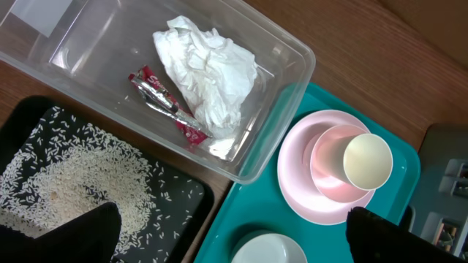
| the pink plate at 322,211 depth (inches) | 15.5 |
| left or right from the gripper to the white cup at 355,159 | right |
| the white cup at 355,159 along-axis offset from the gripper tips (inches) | 8.1 |
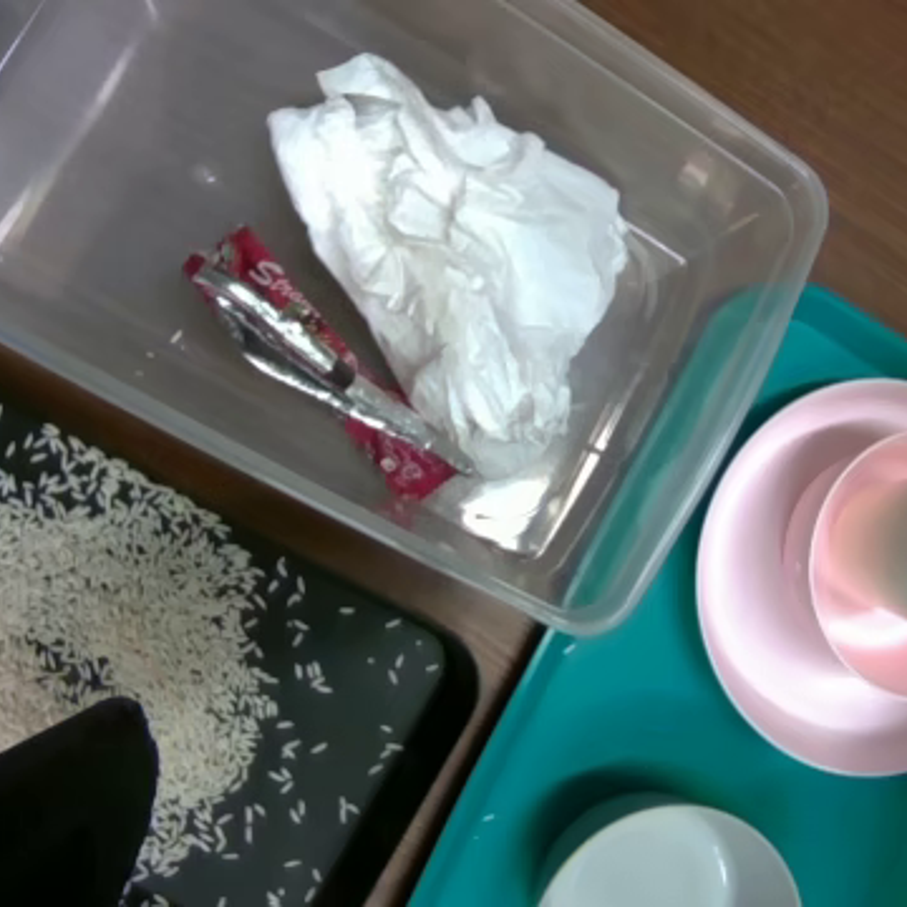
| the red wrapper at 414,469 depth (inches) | 13.5 |
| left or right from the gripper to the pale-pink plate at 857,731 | right |
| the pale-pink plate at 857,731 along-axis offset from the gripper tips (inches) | 8.9 |
